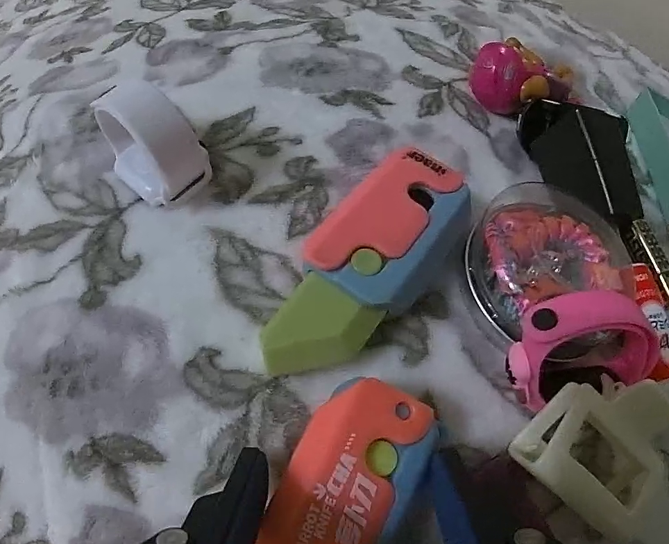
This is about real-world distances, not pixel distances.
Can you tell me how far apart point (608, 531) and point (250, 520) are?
0.111m

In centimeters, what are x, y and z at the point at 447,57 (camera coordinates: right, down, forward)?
(6.9, -14.0, 24.1)

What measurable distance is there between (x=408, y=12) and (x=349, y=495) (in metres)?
0.306

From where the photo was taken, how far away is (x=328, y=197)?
0.175m

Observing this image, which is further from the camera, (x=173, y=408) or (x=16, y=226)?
(x=16, y=226)

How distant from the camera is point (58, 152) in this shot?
7.14 inches

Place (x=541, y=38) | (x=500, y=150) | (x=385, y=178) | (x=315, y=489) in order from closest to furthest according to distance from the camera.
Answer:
(x=315, y=489)
(x=385, y=178)
(x=500, y=150)
(x=541, y=38)

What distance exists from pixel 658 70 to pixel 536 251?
37.0 centimetres

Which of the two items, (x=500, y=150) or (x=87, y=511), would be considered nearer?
(x=87, y=511)

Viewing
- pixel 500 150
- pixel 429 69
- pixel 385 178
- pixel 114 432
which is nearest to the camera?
pixel 114 432

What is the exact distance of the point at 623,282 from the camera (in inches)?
5.31

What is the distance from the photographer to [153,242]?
0.159 m

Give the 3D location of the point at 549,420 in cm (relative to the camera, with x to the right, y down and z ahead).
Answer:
(6.5, 4.3, 11.1)

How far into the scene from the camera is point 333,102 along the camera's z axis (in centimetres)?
20.6

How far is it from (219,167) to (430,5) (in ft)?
0.749

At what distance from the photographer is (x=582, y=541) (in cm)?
11.4

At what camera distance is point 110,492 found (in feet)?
0.367

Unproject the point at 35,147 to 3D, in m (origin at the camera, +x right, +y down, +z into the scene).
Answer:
(-0.160, -0.075, 0.183)

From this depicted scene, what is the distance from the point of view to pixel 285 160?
183mm

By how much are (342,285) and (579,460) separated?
3.77 inches

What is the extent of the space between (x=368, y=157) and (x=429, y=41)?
12.8 centimetres

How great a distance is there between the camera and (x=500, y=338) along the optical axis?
0.148 m

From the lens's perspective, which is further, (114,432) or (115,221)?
(115,221)
